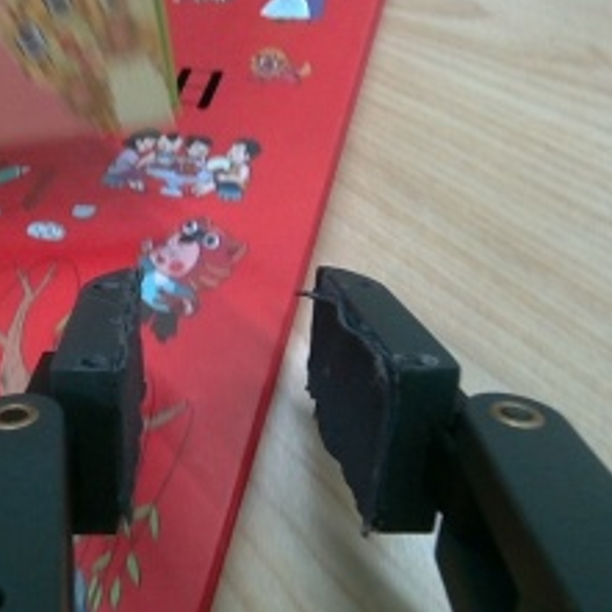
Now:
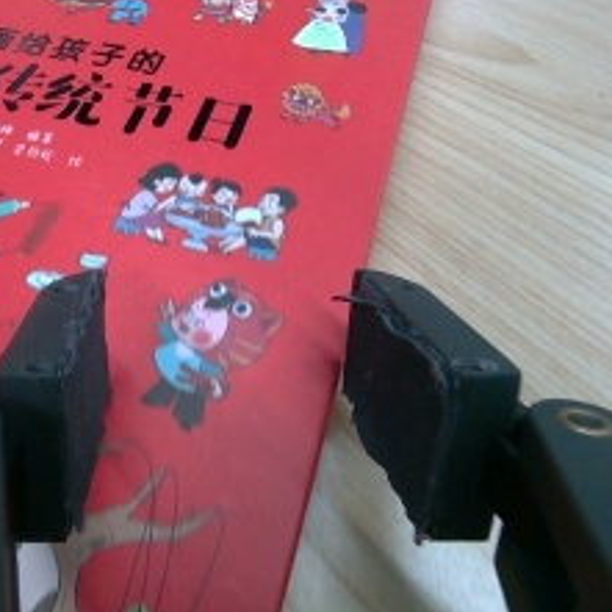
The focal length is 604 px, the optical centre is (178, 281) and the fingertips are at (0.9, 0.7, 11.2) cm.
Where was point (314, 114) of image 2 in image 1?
[278, 74]
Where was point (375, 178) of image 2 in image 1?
[332, 126]
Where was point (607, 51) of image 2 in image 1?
out of view
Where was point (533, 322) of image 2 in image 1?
[476, 244]
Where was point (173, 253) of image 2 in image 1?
[151, 200]
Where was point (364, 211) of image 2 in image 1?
[322, 156]
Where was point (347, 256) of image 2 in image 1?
[306, 193]
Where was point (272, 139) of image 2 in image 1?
[240, 99]
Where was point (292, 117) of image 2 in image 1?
[258, 78]
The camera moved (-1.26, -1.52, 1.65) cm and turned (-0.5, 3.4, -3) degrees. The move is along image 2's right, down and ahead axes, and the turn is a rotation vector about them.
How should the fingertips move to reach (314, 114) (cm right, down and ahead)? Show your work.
In image 1: (278, 74)
Lens distortion: small
Corrected for the turn = (278, 74) rotated by (0.5, -3.4, 3) degrees = (252, 74)
Shift in x = 252 - 314 = -62 px
Pixels from centre = 252 - 178 = 74 px
Depth = (focal length · move right - pixels from centre · move ahead) / shift = (604 · (-1.26) - 74 · 1.65) / (-62) = (-761.04 - 122.1) / (-62) = -883.14 / (-62) = 14.2 cm
Right of the camera = (x - centre x) · depth / focal length = (314 - 178) · 14.2 / 604 = 3.2 cm
Down from the camera = (y - centre y) · depth / focal length = (114 - 281) · 14.2 / 604 = -3.9 cm
From the fingertips = (right, down, depth) - fingertips = (3.2, -3.9, 14.2) - (0.9, 0.7, 11.2) = (2.3, -4.6, 3.0) cm
Between the fingers? no
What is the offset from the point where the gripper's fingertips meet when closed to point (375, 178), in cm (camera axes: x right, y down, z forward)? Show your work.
In image 1: (332, 126)
Lens distortion: small
Corrected for the turn = (332, 126) rotated by (0.5, -3.4, 3) degrees = (303, 130)
Shift in x = 303 - 375 = -72 px
Pixels from centre = 303 - 178 = 125 px
Depth = (focal length · move right - pixels from centre · move ahead) / shift = (604 · (-1.26) - 125 · 1.65) / (-72) = (-761.04 - 206.25) / (-72) = -967.29 / (-72) = 13.4 cm
Right of the camera = (x - centre x) · depth / focal length = (375 - 178) · 13.4 / 604 = 4.4 cm
Down from the camera = (y - centre y) · depth / focal length = (178 - 281) · 13.4 / 604 = -2.3 cm
From the fingertips = (right, down, depth) - fingertips = (4.4, -2.3, 13.4) - (0.9, 0.7, 11.2) = (3.5, -3.0, 2.2) cm
Between the fingers? no
